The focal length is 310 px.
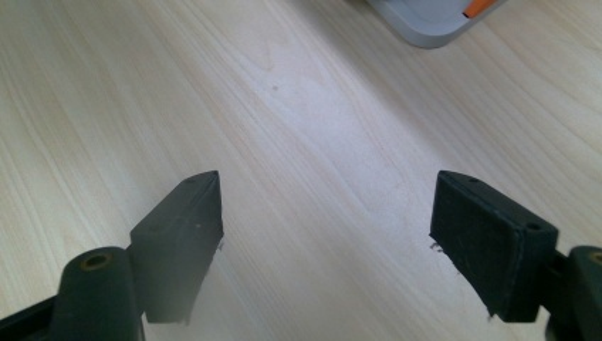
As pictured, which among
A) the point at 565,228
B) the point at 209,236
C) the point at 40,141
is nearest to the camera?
the point at 209,236

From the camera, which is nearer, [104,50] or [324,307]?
[324,307]

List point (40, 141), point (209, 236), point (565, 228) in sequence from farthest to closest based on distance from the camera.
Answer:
point (40, 141) > point (565, 228) > point (209, 236)

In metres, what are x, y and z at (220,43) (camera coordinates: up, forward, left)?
(0.088, 0.214, 0.055)

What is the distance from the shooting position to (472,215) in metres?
0.084

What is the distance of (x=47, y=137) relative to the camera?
8.26 inches

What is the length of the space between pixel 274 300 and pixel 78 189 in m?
0.145

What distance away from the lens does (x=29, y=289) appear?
0.615ft

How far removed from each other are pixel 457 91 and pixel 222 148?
0.152 meters

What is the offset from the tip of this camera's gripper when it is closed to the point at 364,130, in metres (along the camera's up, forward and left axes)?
(0.031, 0.079, -0.031)

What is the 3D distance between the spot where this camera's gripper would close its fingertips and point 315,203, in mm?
72

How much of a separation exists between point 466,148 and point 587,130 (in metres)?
0.069

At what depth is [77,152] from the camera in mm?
205

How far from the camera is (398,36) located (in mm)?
204

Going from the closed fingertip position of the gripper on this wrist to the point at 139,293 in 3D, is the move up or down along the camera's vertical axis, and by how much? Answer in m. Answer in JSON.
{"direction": "down", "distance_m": 0.021}

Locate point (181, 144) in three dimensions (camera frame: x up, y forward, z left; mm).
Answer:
(17, 200, 77)

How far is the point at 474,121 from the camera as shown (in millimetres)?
186

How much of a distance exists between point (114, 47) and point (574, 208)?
0.311m

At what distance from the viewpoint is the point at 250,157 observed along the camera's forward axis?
7.63 inches

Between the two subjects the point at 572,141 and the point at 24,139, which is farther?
the point at 24,139

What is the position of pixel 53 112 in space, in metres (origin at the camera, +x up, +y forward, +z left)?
(0.040, 0.214, 0.173)

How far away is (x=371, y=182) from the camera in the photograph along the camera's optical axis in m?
0.183

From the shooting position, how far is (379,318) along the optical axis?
0.166 meters

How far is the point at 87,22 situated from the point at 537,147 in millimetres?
317

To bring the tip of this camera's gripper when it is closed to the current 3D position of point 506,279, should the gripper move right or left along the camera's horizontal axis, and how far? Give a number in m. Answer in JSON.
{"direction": "right", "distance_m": 0.040}

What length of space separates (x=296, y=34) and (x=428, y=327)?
7.71 inches
